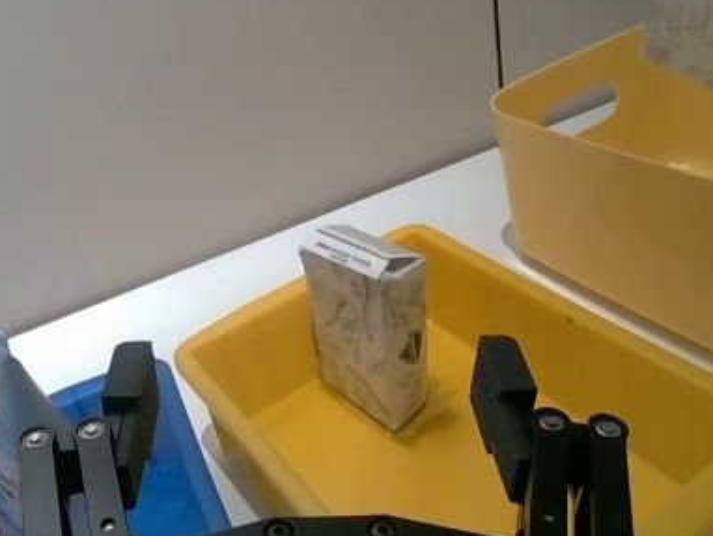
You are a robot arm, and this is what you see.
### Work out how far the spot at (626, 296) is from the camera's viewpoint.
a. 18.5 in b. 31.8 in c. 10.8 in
a

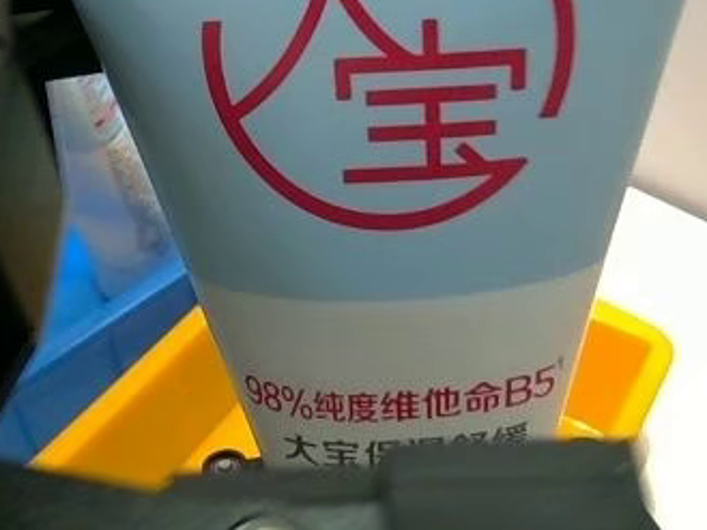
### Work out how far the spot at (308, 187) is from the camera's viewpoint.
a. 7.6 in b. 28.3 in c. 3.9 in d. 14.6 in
c

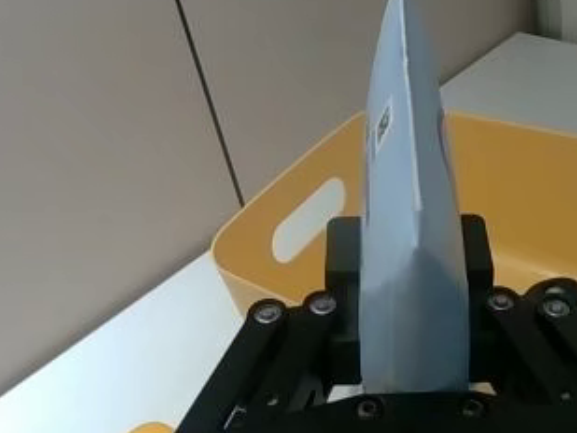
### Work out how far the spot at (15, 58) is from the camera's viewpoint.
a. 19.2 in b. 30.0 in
a

